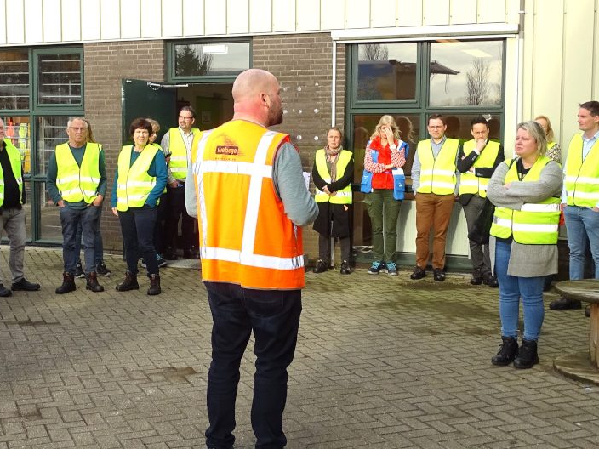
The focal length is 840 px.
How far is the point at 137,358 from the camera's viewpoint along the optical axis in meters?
6.61

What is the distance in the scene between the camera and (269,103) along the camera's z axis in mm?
4322

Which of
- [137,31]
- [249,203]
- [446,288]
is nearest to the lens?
[249,203]

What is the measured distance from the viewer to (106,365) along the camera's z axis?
21.0 ft

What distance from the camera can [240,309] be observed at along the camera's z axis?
4331mm

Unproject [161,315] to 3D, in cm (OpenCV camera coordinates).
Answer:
(-136, 90, 827)

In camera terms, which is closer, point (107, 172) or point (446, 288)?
point (446, 288)

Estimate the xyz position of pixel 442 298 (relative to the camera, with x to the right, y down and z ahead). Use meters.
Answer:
(1.59, 0.82, 9.51)

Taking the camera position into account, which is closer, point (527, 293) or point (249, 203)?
point (249, 203)

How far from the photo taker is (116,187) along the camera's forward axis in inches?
377

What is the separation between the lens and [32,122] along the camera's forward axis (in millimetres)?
12843

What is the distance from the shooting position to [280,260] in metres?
4.21

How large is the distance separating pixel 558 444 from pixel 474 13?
6848 millimetres

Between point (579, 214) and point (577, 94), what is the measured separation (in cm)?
216

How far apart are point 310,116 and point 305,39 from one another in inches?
40.3

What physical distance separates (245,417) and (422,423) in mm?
1095

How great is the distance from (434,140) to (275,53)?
2518 mm

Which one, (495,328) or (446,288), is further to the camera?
(446,288)

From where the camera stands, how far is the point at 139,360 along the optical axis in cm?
656

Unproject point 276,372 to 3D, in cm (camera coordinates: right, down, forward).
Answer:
(-12, 76, 430)

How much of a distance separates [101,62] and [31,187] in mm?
2307

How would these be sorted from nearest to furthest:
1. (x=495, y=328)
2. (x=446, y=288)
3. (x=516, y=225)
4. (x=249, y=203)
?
(x=249, y=203), (x=516, y=225), (x=495, y=328), (x=446, y=288)

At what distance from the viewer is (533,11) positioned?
10.4 meters
